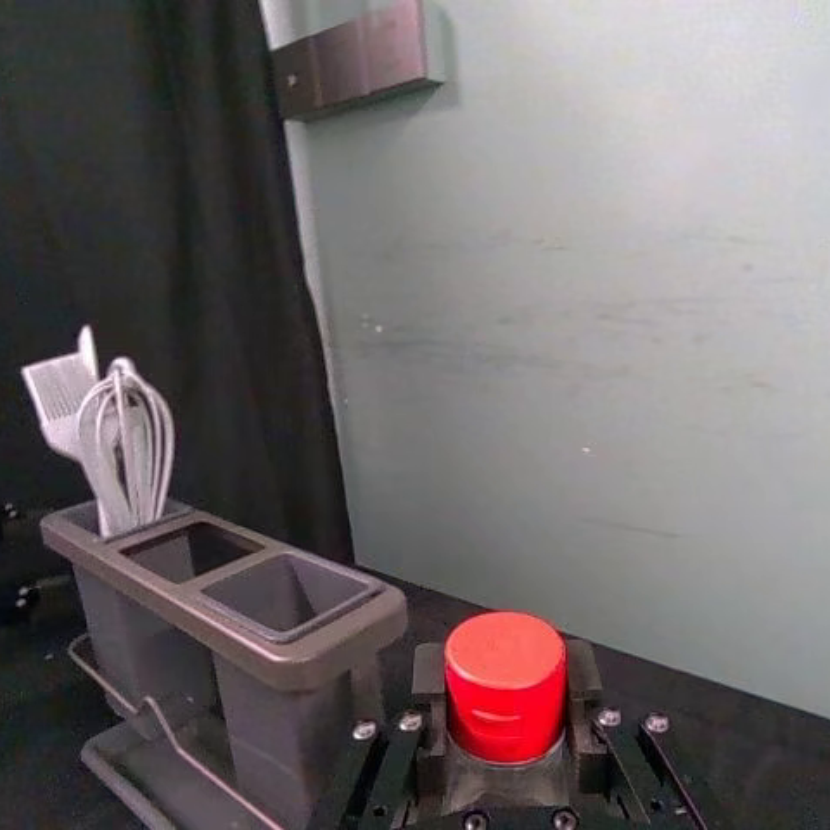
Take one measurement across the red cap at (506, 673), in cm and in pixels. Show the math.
Actual size: about 3.0 cm
Edges: (506, 612), (506, 763)
Size in the image = 763 - 612 = 151 px
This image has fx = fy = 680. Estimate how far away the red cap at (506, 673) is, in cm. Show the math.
Distance = focal length * actual size / size in the image = 680 * 3.0 / 151 = 13.5 cm
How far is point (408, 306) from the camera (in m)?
0.928
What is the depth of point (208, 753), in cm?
40.5
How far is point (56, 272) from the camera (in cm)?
83.3
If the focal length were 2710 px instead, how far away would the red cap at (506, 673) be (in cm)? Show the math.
Distance = focal length * actual size / size in the image = 2710 * 3.0 / 151 = 53.8 cm
